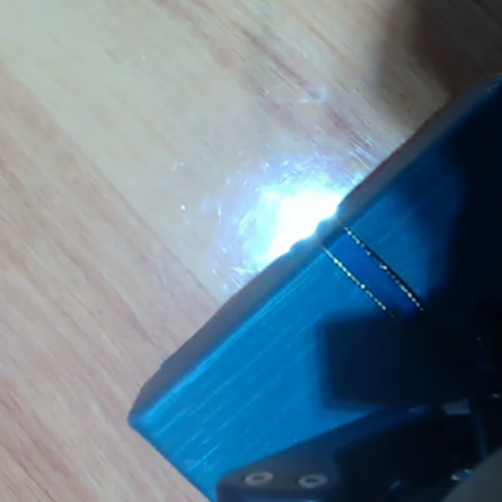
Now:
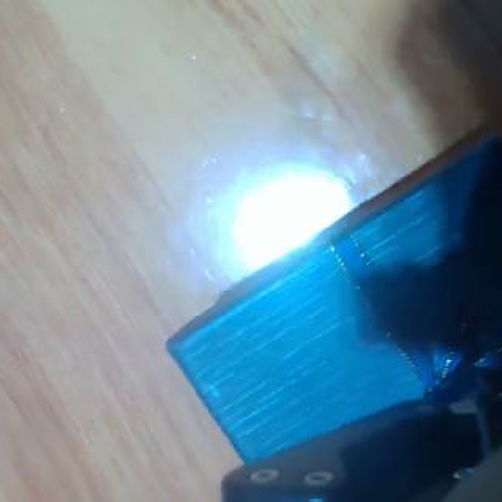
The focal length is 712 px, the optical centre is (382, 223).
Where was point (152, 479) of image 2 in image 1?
out of view
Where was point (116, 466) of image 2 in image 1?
out of view
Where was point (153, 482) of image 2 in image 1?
out of view
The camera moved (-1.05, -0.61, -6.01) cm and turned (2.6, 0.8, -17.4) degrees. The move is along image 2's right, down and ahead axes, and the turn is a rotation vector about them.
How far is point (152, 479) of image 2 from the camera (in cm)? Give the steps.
In image 1: out of view, so can't triangulate
Depth by eye ≈ 34.9 cm
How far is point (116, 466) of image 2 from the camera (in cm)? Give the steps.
In image 1: out of view, so can't triangulate
Depth by eye ≈ 34.8 cm
